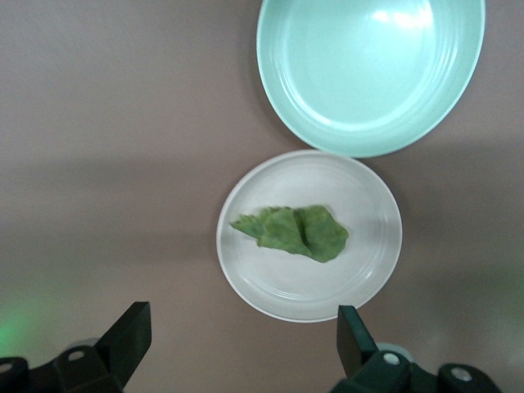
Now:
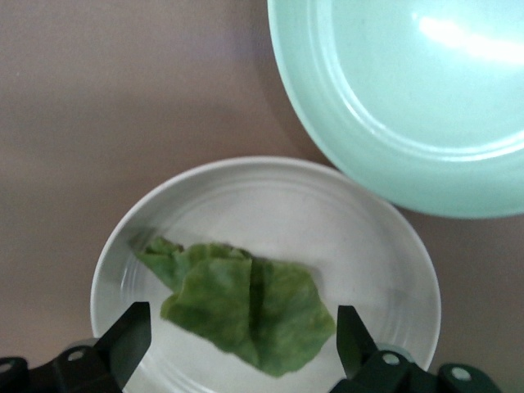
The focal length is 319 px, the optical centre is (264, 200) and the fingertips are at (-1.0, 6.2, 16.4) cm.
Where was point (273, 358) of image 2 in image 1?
[318, 251]
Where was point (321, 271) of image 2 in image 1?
[330, 205]
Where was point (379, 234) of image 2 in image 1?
[353, 176]
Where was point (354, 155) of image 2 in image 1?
[325, 140]
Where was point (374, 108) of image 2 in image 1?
[328, 114]
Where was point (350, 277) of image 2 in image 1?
[347, 204]
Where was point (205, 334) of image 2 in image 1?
[281, 249]
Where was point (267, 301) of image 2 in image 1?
[306, 227]
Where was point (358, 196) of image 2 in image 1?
[335, 159]
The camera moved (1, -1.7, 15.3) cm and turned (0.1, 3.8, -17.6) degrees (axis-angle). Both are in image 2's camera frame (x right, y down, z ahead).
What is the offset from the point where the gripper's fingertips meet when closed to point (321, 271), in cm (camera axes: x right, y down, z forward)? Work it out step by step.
Match in image 1: (330, 205)
Lens distortion: small
Without the rotation = (330, 205) rotated by (-0.1, -3.8, 17.6) degrees = (304, 222)
Shift in y = 222 - 271 = -49 px
Pixels from centre = 222 - 200 = 22 px
Depth = (focal length * move down - pixels from centre * move ahead) / shift = (319 * (-1.7) - 22 * 15.3) / (-49) = (-542.3 - 336.6) / (-49) = -878.9 / (-49) = 17.9 cm
Right of the camera = (x - centre x) * depth / focal length = (321 - 264) * 17.9 / 319 = 3.2 cm
Down from the camera = (y - centre y) * depth / focal length = (271 - 200) * 17.9 / 319 = 4.0 cm
Offset = (right, down, depth) - fingertips = (3.2, 4.0, 17.9) - (-1.0, 6.2, 16.4) = (4.2, -2.2, 1.5) cm
Between the fingers? no
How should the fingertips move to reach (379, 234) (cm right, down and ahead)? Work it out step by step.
Match in image 1: (353, 176)
Lens distortion: small
Without the rotation = (353, 176) rotated by (-0.1, -3.8, 17.6) degrees = (334, 201)
Shift in x = 334 - 379 = -45 px
Pixels from centre = 334 - 264 = 70 px
Depth = (focal length * move right - pixels from centre * move ahead) / shift = (319 * 1 - 70 * 15.3) / (-45) = (319 - 1071) / (-45) = -752 / (-45) = 16.7 cm
Right of the camera = (x - centre x) * depth / focal length = (379 - 264) * 16.7 / 319 = 6.0 cm
Down from the camera = (y - centre y) * depth / focal length = (234 - 200) * 16.7 / 319 = 1.8 cm
Offset = (right, down, depth) - fingertips = (6.0, 1.8, 16.7) - (-1.0, 6.2, 16.4) = (7.0, -4.4, 0.3) cm
Between the fingers? no
